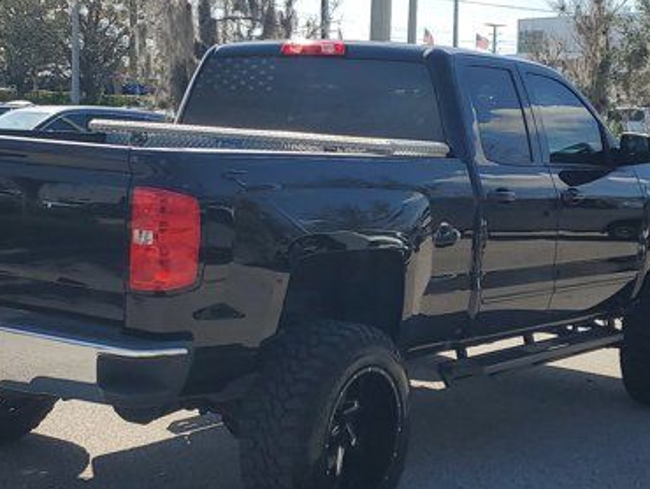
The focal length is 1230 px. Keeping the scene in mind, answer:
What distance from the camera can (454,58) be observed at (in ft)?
19.5

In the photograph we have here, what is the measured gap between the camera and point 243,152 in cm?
440

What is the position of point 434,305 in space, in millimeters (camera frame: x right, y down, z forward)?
(484, 268, 5465)

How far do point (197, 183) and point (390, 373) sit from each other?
4.10 feet

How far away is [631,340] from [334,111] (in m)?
2.38

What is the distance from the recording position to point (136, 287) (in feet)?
13.4

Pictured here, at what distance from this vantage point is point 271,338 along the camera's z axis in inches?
184

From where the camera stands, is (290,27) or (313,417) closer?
(313,417)

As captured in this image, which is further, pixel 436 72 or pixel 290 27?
pixel 290 27

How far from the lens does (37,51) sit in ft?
160

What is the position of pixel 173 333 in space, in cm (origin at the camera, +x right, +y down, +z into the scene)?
(-52, 30, 416)

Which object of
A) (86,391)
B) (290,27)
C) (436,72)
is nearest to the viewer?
(86,391)

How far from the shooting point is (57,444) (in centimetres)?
595

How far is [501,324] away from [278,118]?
59.9 inches

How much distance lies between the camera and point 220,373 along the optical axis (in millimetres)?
4449

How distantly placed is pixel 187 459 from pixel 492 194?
191cm

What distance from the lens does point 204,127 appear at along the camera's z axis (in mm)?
6143

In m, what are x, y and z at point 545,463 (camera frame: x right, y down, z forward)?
(1.08, 1.07, 6.09)

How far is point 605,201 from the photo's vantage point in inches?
267

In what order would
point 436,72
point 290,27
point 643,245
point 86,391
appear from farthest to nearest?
point 290,27 > point 643,245 > point 436,72 > point 86,391

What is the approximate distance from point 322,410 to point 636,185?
3343 millimetres

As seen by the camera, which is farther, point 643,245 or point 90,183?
point 643,245

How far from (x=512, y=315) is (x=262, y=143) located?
1.55 m
